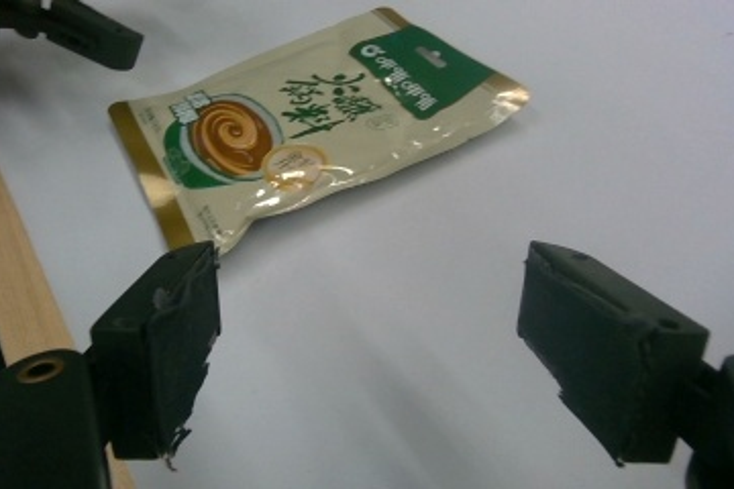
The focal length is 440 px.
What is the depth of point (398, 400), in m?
0.16
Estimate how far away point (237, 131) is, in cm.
21.6
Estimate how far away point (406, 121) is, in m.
0.22
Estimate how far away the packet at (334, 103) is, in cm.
23.5
